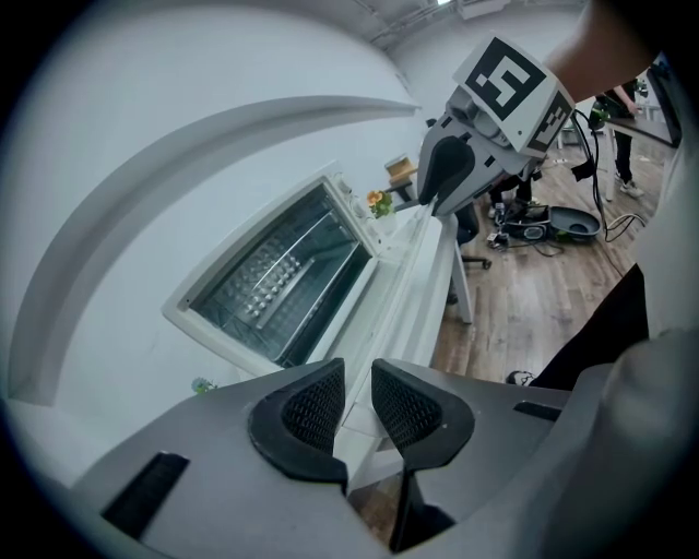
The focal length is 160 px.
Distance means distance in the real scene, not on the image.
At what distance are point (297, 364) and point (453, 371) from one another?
2.875 ft

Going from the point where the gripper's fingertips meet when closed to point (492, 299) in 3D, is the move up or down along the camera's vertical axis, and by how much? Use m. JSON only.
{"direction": "down", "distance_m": 0.082}

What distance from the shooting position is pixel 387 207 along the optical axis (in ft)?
1.546

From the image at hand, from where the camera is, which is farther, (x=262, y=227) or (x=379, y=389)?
(x=262, y=227)

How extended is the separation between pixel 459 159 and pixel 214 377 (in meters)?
0.866

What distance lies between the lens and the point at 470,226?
834 mm

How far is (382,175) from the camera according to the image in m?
1.318

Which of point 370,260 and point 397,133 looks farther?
point 397,133

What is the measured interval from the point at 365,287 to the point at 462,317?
0.815 m

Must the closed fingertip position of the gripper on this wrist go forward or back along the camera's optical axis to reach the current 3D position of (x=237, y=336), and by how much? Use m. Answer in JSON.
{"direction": "forward", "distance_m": 0.105}

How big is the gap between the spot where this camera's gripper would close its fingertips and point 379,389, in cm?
2.6

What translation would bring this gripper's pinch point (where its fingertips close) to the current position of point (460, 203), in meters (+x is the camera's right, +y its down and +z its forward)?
(0.112, -0.139, 0.048)

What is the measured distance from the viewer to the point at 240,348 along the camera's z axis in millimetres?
198

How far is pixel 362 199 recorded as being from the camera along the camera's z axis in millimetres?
360

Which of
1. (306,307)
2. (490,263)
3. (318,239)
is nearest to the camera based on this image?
(306,307)

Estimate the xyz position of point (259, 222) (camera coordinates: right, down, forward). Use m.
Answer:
(-0.140, -0.084, 0.217)

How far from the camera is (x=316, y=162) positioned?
83.3 cm

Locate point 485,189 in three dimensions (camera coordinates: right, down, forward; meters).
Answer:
(0.139, -0.095, 0.135)

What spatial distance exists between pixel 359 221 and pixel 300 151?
0.761 metres

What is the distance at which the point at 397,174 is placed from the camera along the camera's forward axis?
138.1 centimetres

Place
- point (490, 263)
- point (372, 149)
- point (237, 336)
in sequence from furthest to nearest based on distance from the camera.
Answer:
point (372, 149) → point (490, 263) → point (237, 336)

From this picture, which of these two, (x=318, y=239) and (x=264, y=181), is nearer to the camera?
(x=318, y=239)

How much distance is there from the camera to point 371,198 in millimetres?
468

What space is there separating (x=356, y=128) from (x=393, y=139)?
72.6 cm

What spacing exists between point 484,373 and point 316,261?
0.965m

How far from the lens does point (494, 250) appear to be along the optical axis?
1.102 m

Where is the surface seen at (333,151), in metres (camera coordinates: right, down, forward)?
(-0.136, -0.846, 0.928)
